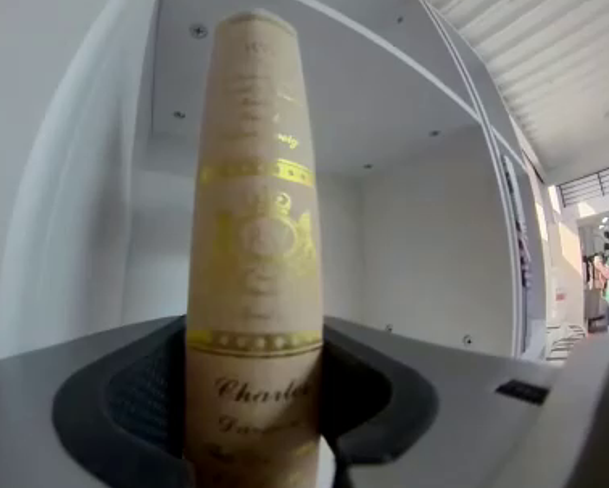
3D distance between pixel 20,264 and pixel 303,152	3.7 in
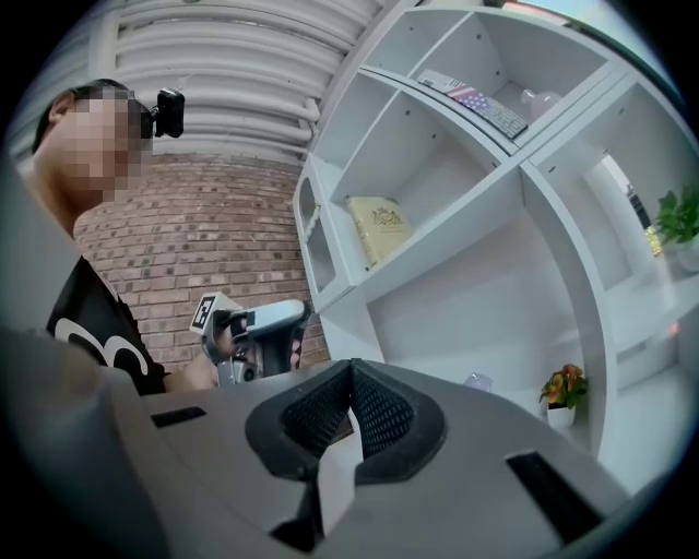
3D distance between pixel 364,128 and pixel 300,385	33.2 in
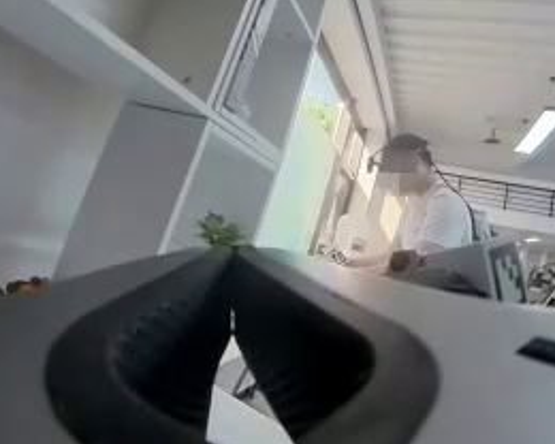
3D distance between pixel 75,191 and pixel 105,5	15.4 in
